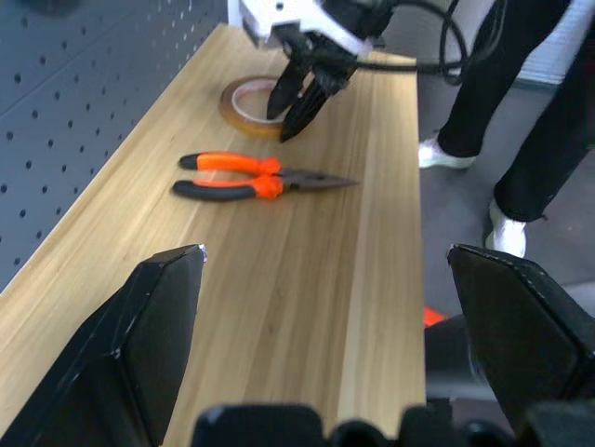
please estimate depth for pixel x=228, y=114

Estimated at 38.4cm.

What's the distance to pixel x=18, y=181 from the camera position?

I'd say 23.7cm.

So which is further, pixel x=577, y=314 or pixel x=55, y=130?

Pixel x=55, y=130 sits farther back.

